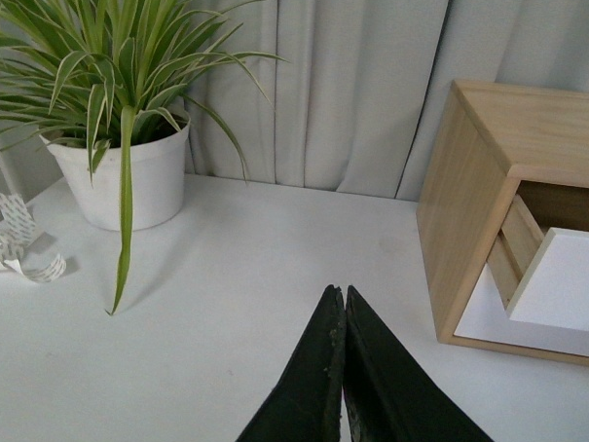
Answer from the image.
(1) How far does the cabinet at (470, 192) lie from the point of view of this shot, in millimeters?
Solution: It's roughly 371 millimeters from the lens.
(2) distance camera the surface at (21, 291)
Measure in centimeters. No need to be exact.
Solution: 44 centimeters, roughly.
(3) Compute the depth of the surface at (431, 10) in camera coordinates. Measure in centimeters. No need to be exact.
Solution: I'd say 46 centimeters.
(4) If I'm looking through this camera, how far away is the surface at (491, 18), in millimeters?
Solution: Estimated at 461 millimeters.
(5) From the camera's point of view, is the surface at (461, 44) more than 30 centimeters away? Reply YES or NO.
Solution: YES.
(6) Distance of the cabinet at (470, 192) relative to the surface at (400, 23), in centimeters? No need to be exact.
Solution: That's roughly 25 centimeters.
